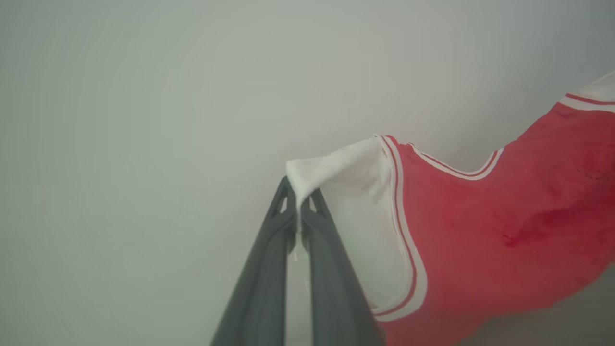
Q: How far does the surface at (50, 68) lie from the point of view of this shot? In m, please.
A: roughly 0.220 meters
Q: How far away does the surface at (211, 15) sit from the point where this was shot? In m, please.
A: roughly 0.244 meters
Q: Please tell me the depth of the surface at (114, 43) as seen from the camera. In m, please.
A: roughly 0.229 meters
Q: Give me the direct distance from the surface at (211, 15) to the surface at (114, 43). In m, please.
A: roughly 0.101 meters
